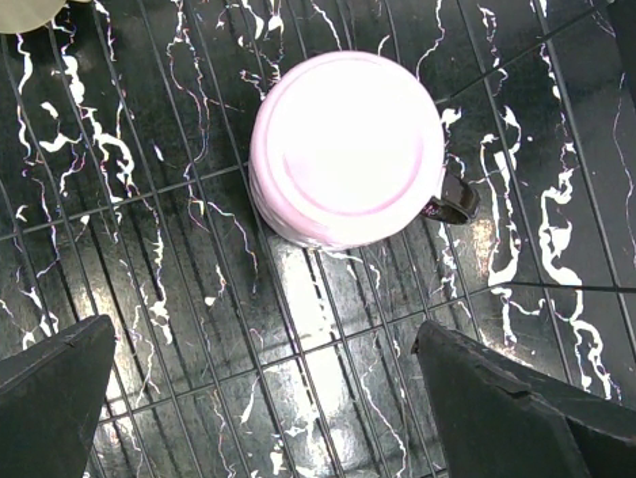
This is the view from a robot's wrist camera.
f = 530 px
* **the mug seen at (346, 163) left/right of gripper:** Right.
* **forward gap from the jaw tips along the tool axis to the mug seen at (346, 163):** 94 mm.
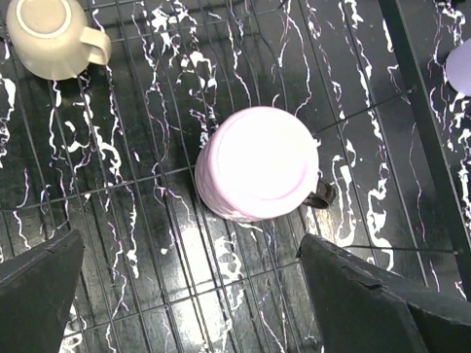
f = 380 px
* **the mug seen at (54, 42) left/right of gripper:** Left.
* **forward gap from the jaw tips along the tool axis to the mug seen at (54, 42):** 195 mm.
